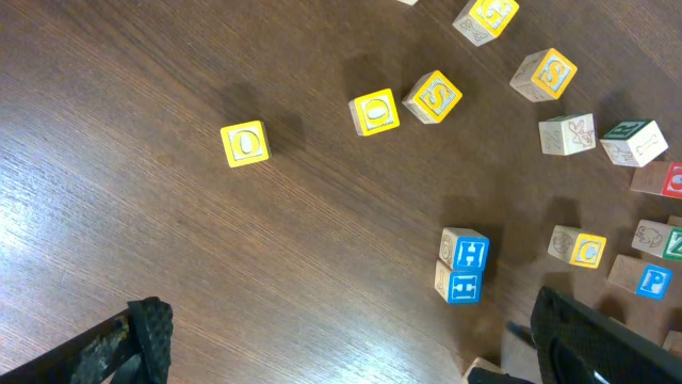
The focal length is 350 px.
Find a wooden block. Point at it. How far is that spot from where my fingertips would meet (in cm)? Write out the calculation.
Where the fingertips would meet: at (338, 315), depth: about 9.5 cm
Wooden block: at (546, 73), depth: about 28.0 cm
Forward = object depth - fingertip depth = 28.0 - 9.5 = 18.5 cm
Right of the fingertips: about 16.8 cm
Down from the fingertips: about -13.1 cm
Distance = sqrt(forward^2 + right^2 + down^2) = sqrt(18.5^2 + 16.8^2 + (-13.1)^2) = 28.2 cm
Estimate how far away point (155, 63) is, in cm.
27.2
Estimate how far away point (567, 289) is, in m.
0.353
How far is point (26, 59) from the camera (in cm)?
26.1
